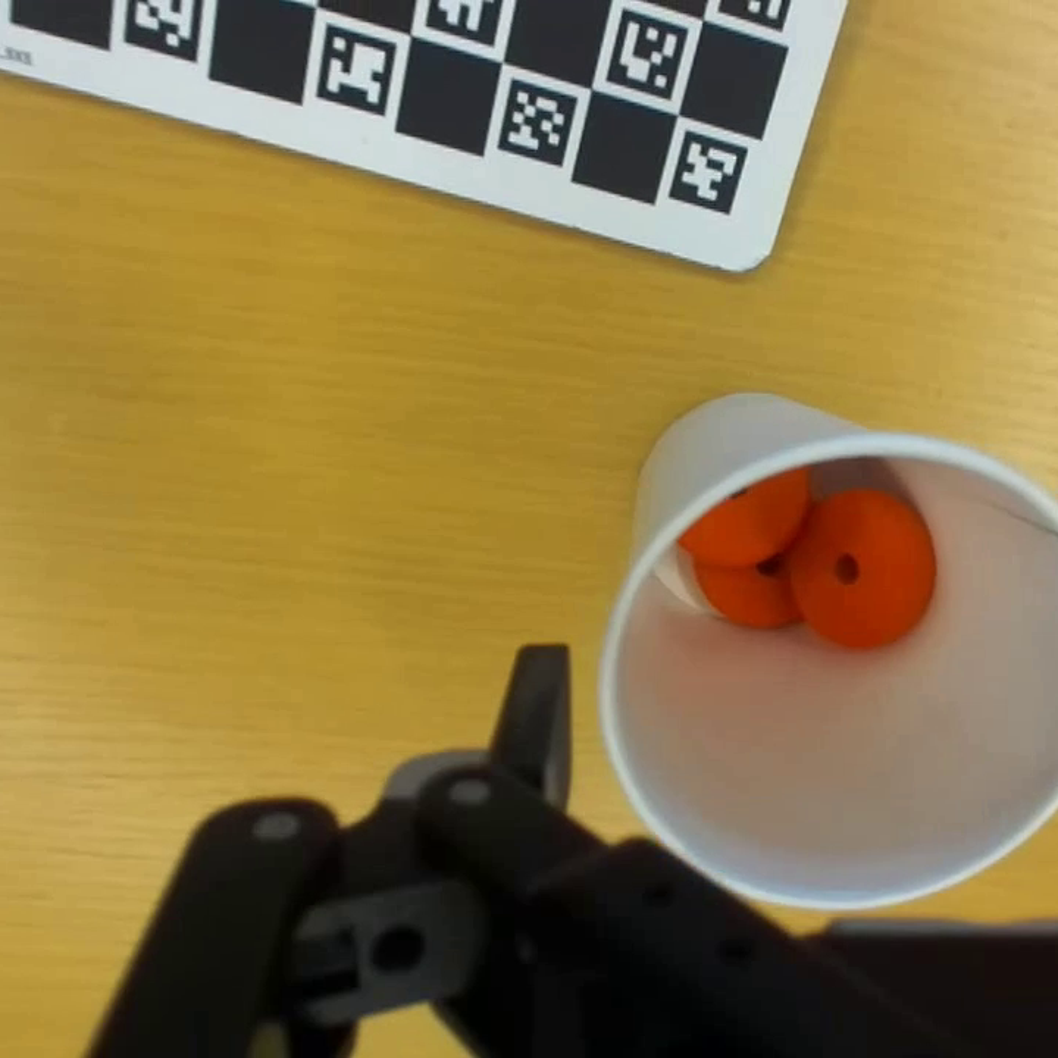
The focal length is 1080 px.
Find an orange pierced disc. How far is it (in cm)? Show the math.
Position in the image: (744, 589)
Endpoints: (706, 598), (791, 591)
Span in pixels = √((791 − 706)² + (598 − 591)²) = 85 px
Actual span ≈ 2.1 cm
Distance from the camera = focal length × actual span / span in pixels = 1080 × 2.1 / 85 = 26.7 cm
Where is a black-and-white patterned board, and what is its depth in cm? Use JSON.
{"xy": [606, 115], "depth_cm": 24.2}
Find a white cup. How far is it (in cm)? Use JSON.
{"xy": [841, 773], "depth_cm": 22.1}
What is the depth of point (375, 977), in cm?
11.3
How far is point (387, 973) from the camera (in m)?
0.11
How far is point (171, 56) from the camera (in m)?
0.23
